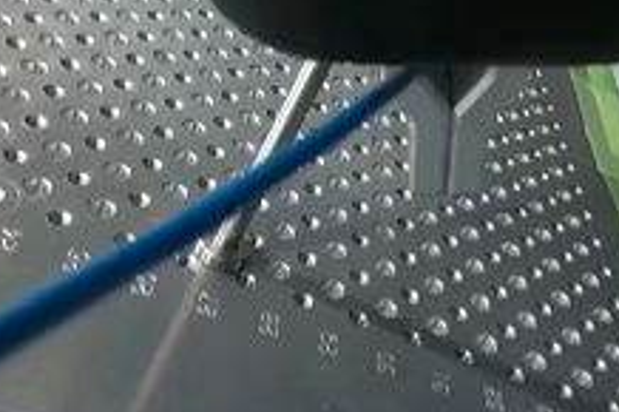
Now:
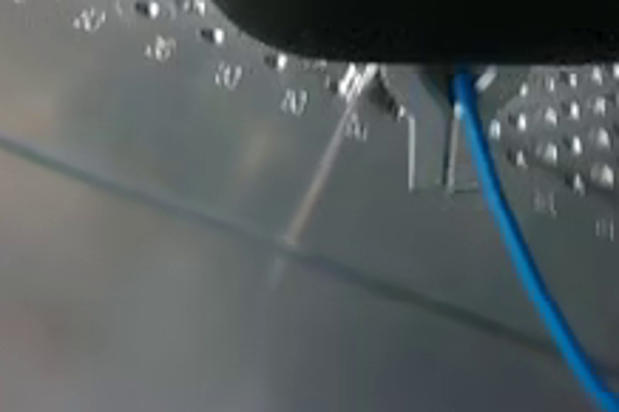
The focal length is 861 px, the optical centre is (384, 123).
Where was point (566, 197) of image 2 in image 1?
[404, 353]
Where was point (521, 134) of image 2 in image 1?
[363, 291]
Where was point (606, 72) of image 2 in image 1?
[439, 212]
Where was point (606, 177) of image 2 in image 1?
[441, 323]
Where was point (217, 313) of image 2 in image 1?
out of view
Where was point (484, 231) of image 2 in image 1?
[328, 405]
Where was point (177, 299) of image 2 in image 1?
out of view
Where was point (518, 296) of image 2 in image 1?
out of view
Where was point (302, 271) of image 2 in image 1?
out of view
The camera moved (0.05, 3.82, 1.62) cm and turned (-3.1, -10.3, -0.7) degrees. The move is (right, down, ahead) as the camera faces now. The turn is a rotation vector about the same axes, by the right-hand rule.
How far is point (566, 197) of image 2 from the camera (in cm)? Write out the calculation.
Match in image 1: (404, 353)
Lens distortion: small
With the camera's turn undone = (404, 353) rotated by (3.1, 10.3, 0.7) degrees = (557, 309)
Disparity in y = 309 - 197 = 112 px
Pixels from centre = 309 - 123 = 186 px
Depth = (focal length * move down - pixels from centre * move ahead) / disparity = (861 * 3.82 - 186 * 1.62) / 112 = (3289.02 - 301.32) / 112 = 2987.7 / 112 = 26.7 cm
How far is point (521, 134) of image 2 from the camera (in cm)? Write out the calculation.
Match in image 1: (363, 291)
Lens distortion: small
With the camera's turn undone = (363, 291) rotated by (3.1, 10.3, 0.7) degrees = (517, 245)
Disparity in y = 245 - 134 = 111 px
Pixels from centre = 245 - 123 = 122 px
Depth = (focal length * move down - pixels from centre * move ahead) / disparity = (861 * 3.82 - 122 * 1.62) / 111 = (3289.02 - 197.64) / 111 = 3091.38 / 111 = 27.9 cm
